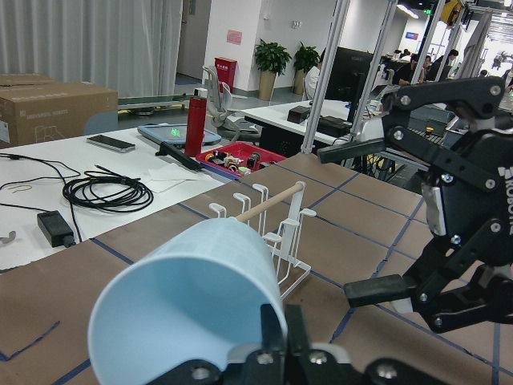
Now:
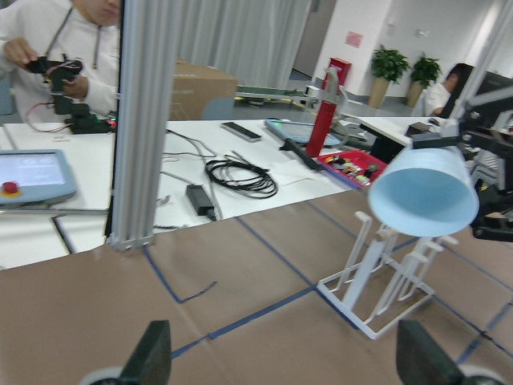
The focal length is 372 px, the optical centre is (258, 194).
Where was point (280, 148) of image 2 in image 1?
[156, 154]
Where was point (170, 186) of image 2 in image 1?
[18, 219]
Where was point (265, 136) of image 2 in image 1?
[140, 144]
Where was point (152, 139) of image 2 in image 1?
out of view
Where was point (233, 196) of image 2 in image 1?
[100, 216]
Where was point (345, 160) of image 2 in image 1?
[227, 154]
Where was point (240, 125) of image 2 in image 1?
[110, 137]
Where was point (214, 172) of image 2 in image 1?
[76, 193]
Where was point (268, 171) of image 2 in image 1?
[140, 180]
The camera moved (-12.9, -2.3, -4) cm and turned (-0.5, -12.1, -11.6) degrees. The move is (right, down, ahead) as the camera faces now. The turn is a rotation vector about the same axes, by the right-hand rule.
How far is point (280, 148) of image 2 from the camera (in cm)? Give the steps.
In image 1: (156, 154)
Lens distortion: small
Corrected for the turn = (156, 154) rotated by (0.5, 12.1, 11.6) degrees = (246, 141)
Disparity in x = 246 - 280 = -34 px
Pixels from centre = 246 - 258 = -12 px
Depth = (focal length * move right - pixels from centre * move ahead) / disparity = (372 * (-12.9) - (-12) * (-4)) / (-34) = (-4798.8 - 48) / (-34) = -4846.8 / (-34) = 142.6 cm
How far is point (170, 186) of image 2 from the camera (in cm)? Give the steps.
In image 1: (18, 219)
Lens distortion: small
Corrected for the turn = (18, 219) rotated by (0.5, 12.1, 11.6) degrees = (117, 177)
Disparity in x = 117 - 170 = -53 px
Pixels from centre = 117 - 258 = -141 px
Depth = (focal length * move right - pixels from centre * move ahead) / disparity = (372 * (-12.9) - (-141) * (-4)) / (-53) = (-4798.8 - 564) / (-53) = -5362.8 / (-53) = 101.2 cm
